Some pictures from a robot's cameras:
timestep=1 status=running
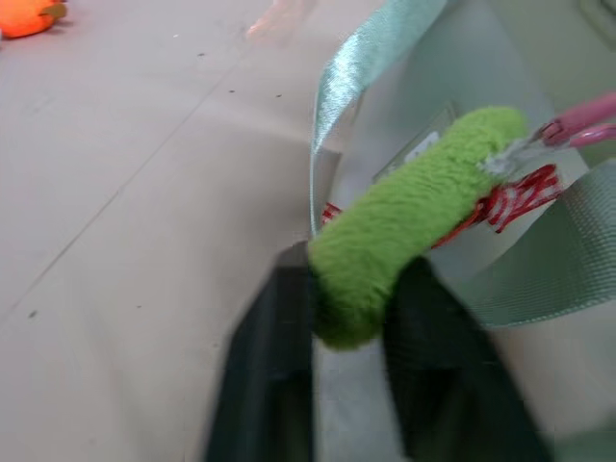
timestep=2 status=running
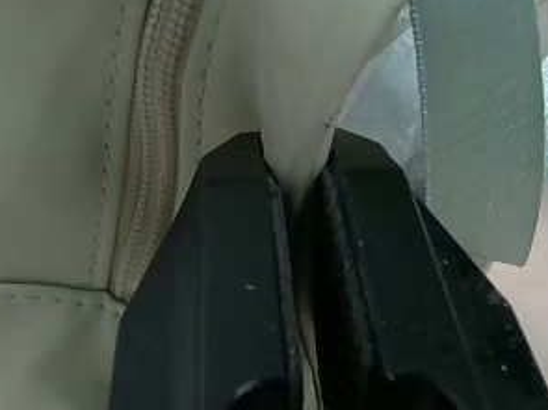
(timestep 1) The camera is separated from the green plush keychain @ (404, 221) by 73 mm.
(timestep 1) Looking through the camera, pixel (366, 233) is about 74 mm away.
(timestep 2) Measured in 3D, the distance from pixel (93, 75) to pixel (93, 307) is 40 mm.
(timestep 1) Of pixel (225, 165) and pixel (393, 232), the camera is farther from pixel (225, 165).
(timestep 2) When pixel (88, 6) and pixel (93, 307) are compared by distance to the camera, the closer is pixel (88, 6).
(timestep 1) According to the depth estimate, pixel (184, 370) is 176 mm from the camera.
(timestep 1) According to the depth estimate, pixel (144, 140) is 301 mm from the camera.
